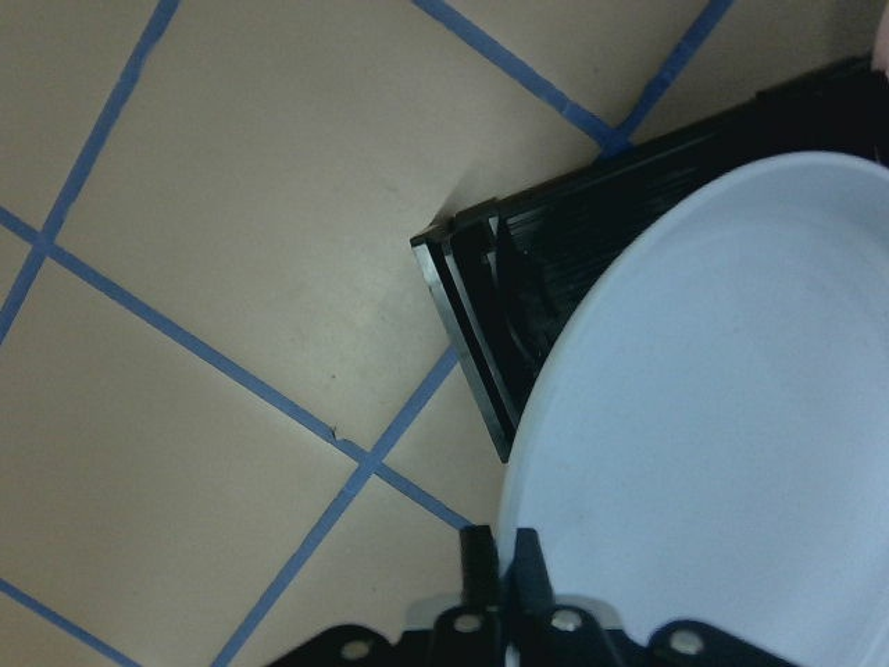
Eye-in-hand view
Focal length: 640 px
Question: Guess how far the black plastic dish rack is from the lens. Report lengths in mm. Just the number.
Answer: 333

